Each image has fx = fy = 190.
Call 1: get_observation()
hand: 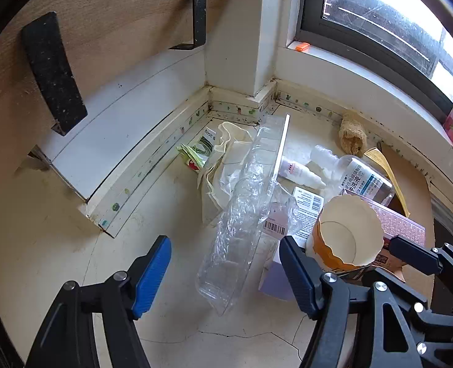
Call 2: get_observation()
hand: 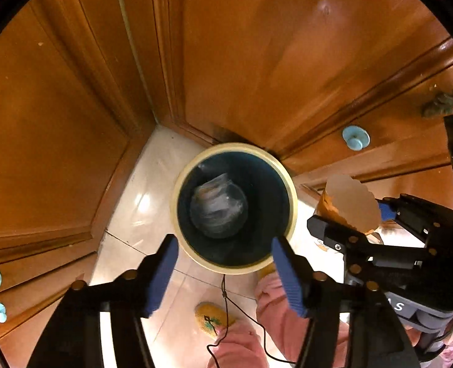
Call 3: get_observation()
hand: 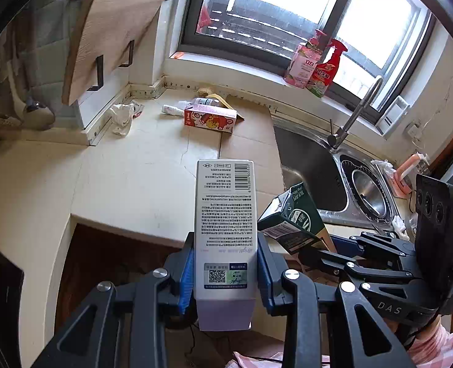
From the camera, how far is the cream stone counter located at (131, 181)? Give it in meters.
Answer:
0.353 metres.
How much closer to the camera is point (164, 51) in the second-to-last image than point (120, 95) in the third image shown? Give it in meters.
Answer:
0.245 metres.
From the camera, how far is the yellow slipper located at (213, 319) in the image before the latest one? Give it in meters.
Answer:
0.474 metres.
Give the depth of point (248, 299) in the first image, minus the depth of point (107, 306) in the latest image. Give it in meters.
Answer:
0.108 metres.
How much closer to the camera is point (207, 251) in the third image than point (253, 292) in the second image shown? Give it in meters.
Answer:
0.447 metres.
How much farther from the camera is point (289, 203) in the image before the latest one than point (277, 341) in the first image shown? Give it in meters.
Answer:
0.247 metres.
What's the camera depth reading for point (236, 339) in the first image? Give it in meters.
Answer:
0.135 metres.
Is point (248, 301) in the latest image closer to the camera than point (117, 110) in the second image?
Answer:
Yes.
